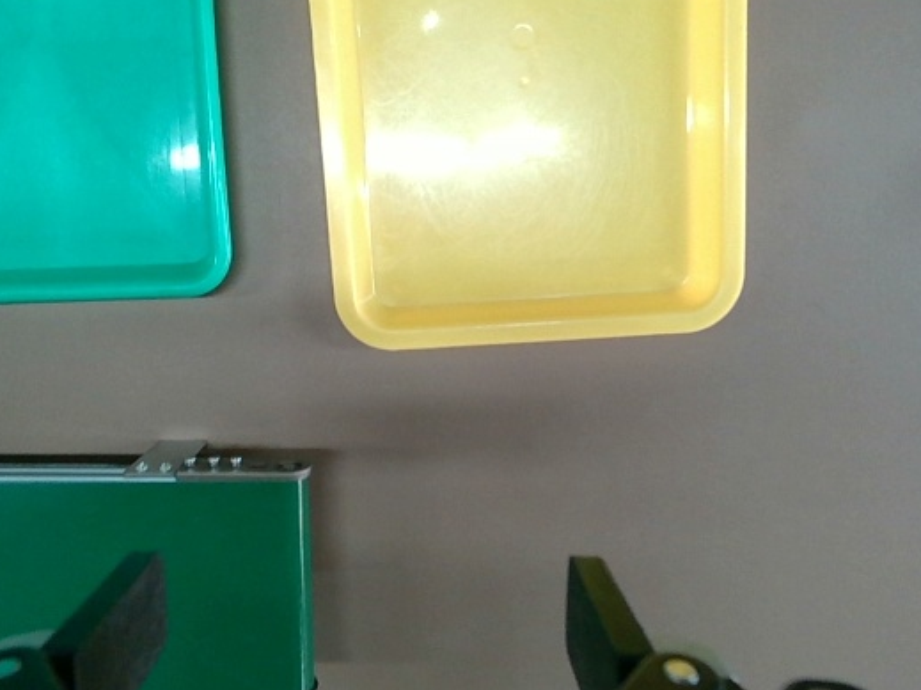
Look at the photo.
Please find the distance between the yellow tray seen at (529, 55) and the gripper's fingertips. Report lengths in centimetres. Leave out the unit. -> 37.4
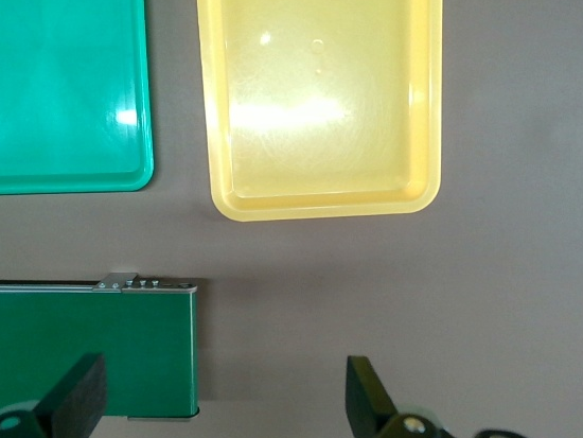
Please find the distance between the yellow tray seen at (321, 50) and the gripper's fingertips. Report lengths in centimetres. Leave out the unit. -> 40.9
